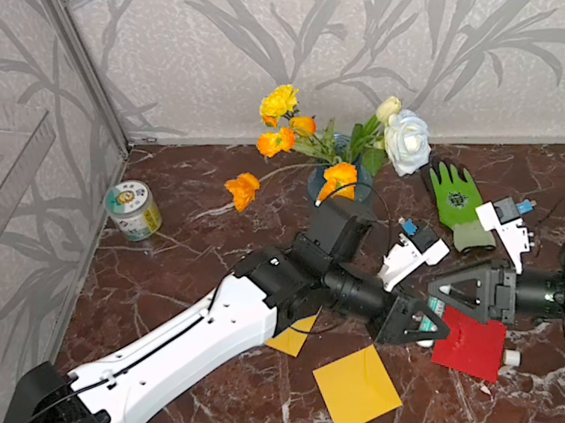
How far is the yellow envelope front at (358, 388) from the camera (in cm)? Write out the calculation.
Real size ≈ 10.7 cm
Edge pixels: (344, 357), (371, 420)
Size in the image = √((371 − 344)² + (420 − 357)²) = 69 px
Focal length ≈ 550 px
Depth = focal length × real size ÷ size in the image = 550 × 10.7 ÷ 69 = 85.3 cm
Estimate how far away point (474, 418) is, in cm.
85.8
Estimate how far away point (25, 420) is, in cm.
42.6
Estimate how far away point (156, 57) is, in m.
1.099
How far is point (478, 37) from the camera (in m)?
1.082
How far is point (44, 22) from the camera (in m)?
0.981
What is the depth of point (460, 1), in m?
1.016
